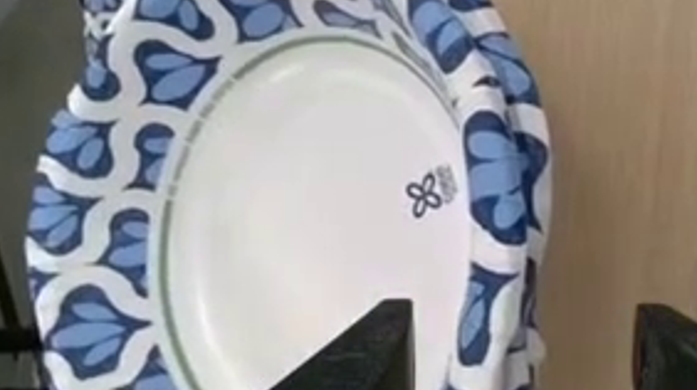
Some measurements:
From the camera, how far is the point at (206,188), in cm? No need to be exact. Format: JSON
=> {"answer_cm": 28}
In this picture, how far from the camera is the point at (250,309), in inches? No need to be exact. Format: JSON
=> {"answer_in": 10}
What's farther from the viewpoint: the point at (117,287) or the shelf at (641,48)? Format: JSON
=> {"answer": "point at (117,287)"}
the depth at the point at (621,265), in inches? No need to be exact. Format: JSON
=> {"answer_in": 8}
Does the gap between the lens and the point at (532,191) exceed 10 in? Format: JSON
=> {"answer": false}
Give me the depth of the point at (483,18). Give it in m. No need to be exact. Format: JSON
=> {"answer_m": 0.18}
